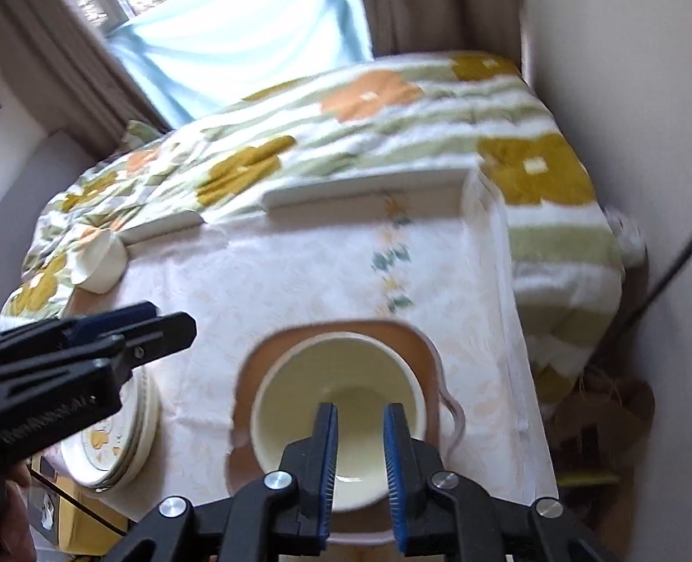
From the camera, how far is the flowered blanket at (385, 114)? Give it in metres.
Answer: 0.774
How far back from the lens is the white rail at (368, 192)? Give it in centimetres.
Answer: 36.3
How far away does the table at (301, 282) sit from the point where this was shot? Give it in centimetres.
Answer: 33.7
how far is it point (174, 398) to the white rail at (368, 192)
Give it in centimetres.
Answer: 29.9
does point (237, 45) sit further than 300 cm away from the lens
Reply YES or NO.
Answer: NO
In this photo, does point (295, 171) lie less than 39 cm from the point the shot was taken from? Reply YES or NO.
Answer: NO
